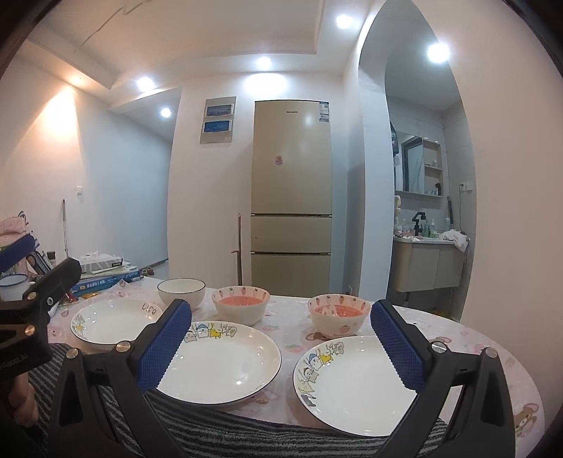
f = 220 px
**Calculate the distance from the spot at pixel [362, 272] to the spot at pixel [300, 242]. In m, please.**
0.507 metres

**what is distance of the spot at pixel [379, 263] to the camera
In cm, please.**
141.4 centimetres

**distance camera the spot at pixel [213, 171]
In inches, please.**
70.4 inches

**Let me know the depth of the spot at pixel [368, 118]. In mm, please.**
1318 millimetres

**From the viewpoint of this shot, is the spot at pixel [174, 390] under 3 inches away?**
no

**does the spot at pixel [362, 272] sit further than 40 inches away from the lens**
yes

